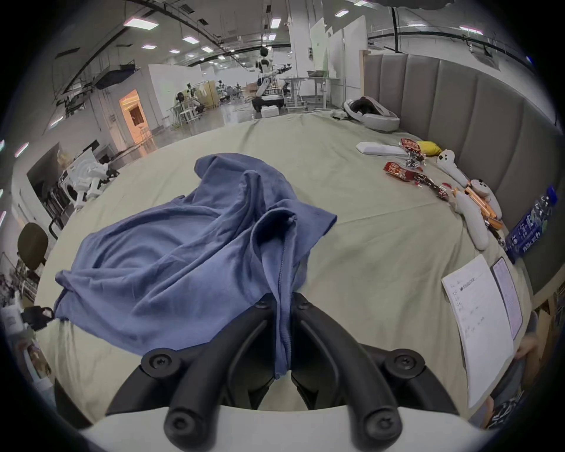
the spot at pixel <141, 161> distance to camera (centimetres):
65.2
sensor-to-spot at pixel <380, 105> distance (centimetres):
46.6
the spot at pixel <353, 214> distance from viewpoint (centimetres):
24.0
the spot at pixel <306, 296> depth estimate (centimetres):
16.9
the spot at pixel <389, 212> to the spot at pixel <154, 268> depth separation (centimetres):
6.1
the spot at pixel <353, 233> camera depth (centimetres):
21.8
